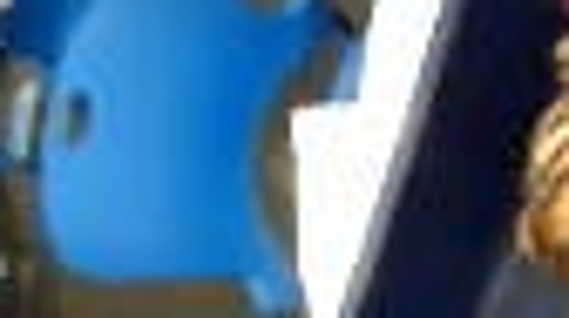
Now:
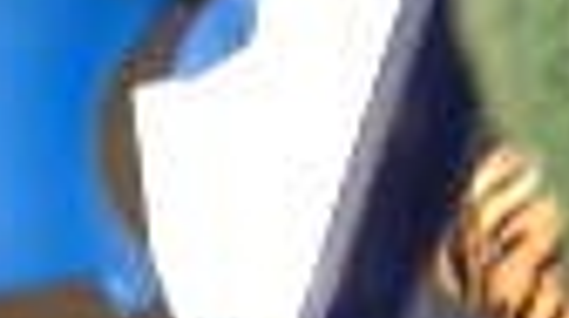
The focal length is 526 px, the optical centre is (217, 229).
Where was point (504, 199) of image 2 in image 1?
[557, 135]
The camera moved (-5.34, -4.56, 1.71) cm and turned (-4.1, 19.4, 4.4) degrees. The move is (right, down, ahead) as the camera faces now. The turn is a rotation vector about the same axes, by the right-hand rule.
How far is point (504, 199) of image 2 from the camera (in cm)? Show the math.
In image 1: (557, 135)
Lens distortion: too large to triangulate
Depth by eye: about 20.5 cm
